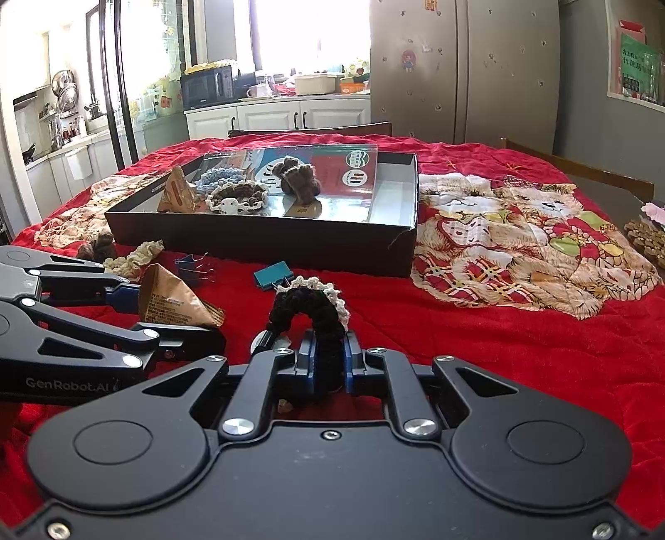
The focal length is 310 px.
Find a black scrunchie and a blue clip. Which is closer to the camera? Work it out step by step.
Black scrunchie: at (306, 300), depth ≈ 13.8 cm
Blue clip: at (275, 274), depth ≈ 22.2 cm
Depths: 13.8 < 22.2
Closer: black scrunchie
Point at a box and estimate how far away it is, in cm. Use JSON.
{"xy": [377, 246], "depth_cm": 21.2}
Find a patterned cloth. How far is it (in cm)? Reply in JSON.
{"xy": [515, 242], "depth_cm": 25.5}
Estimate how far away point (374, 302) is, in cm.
20.2
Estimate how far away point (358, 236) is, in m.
0.211
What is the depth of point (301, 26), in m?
1.775
